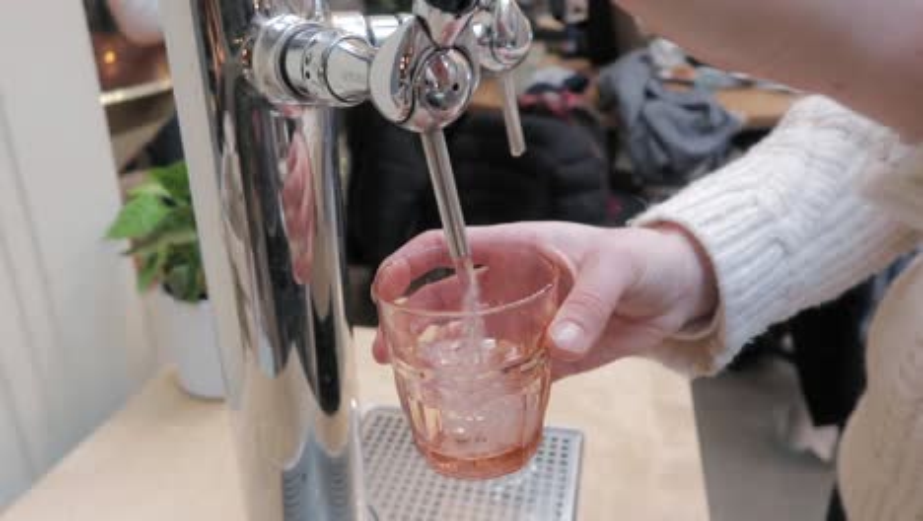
the orange glass cup physical width ... 3 in
farther from viewpoint the white plant pot vs the orange glass cup ... the white plant pot
true length of the orange glass cup ... 5 in
the white plant pot at pixel x=188, y=344 ↔ the orange glass cup at pixel x=470, y=354 distance ... 12 in
